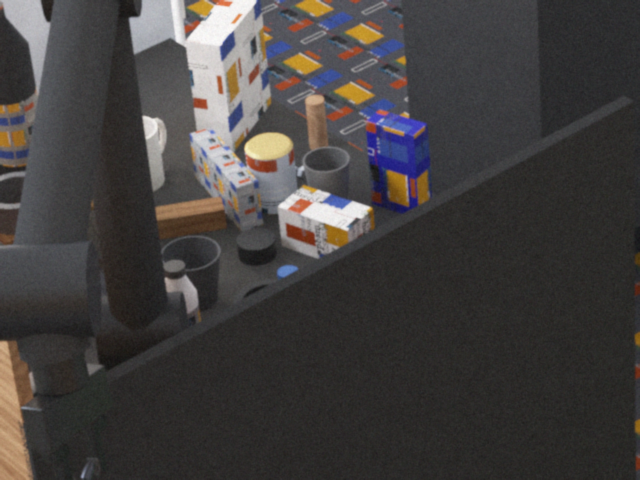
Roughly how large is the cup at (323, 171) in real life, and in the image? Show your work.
Real size ≈ 6.6 cm
Opposite edges: (305, 171), (348, 173)
Apparent size = √((348 − 305)² + (173 − 171)²) = 43 px
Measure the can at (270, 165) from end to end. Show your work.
Real size ≈ 12.7 cm
Opposite edges: (267, 133), (276, 214)
Apparent size = √((276 − 267)² + (214 − 133)²) = 81 px
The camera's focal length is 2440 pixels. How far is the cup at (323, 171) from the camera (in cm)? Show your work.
Distance from the camera = focal length × real size / apparent size = 2440 × 6.6 / 43 = 374.5 cm
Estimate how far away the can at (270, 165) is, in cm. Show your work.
Distance from the camera = focal length × real size / apparent size = 2440 × 12.7 / 81 = 382.6 cm
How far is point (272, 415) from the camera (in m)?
3.121
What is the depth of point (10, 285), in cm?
262.1
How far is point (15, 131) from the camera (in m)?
3.857
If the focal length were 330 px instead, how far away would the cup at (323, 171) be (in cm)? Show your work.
Distance from the camera = focal length × real size / apparent size = 330 × 6.6 / 43 = 50.7 cm
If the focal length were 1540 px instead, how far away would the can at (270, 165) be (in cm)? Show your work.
Distance from the camera = focal length × real size / apparent size = 1540 × 12.7 / 81 = 241.5 cm
